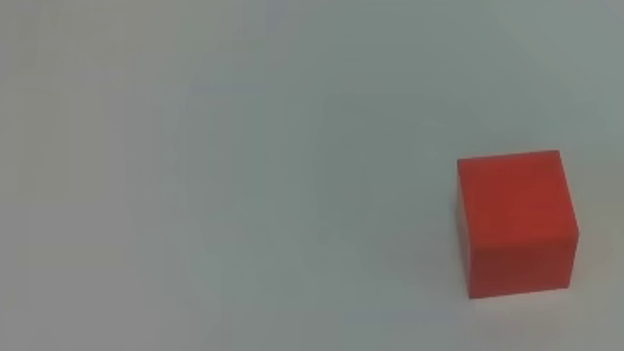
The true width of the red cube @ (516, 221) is 4 centimetres.
